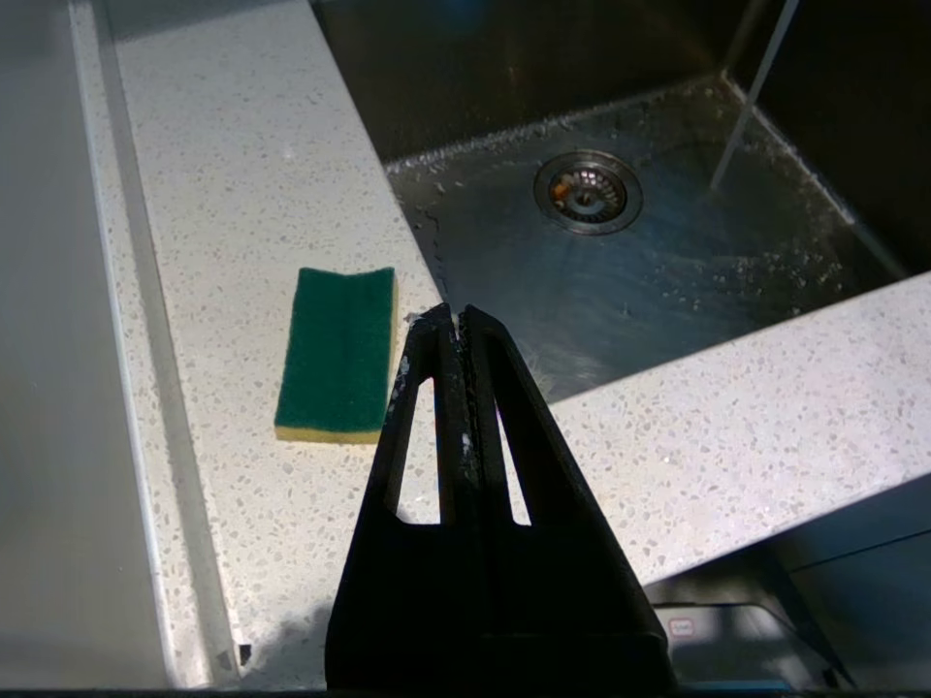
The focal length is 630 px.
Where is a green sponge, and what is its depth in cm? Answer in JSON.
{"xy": [339, 350], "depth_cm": 32.4}
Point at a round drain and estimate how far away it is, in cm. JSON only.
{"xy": [590, 197], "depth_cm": 69.9}
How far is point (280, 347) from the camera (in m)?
0.347
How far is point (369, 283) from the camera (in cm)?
34.1
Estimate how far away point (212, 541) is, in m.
0.296
